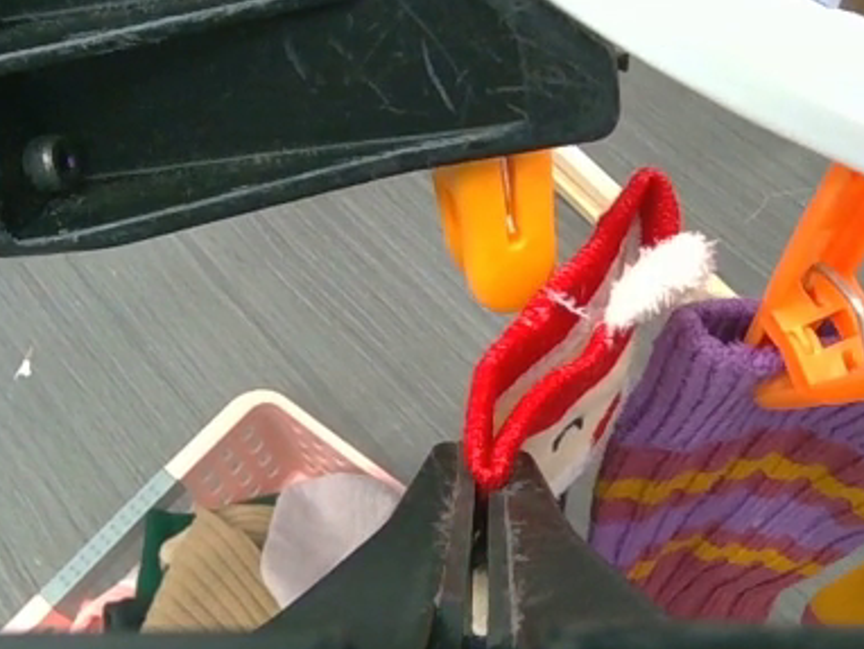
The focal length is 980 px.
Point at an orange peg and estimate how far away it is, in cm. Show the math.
Position in the image: (500, 234)
Edge pixels: (447, 244), (557, 226)
Apparent size = √((557 - 447)² + (244 - 226)²) = 111 px
Actual size ≈ 1.6 cm
Distance = focal length × actual size / apparent size = 980 × 1.6 / 111 = 14.1 cm
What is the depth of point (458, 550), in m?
0.101
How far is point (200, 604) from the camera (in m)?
0.405
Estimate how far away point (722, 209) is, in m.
0.652
